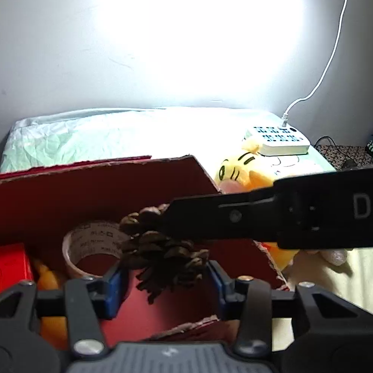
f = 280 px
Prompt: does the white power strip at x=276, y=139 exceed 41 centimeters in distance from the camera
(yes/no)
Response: yes

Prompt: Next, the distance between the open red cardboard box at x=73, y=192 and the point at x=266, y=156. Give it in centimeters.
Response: approximately 47.8 centimeters

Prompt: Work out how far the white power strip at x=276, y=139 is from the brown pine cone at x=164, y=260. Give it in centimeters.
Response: approximately 58.8 centimeters

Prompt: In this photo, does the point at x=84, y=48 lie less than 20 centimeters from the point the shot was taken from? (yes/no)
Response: no

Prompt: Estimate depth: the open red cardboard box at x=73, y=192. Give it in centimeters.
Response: approximately 28.4 centimeters

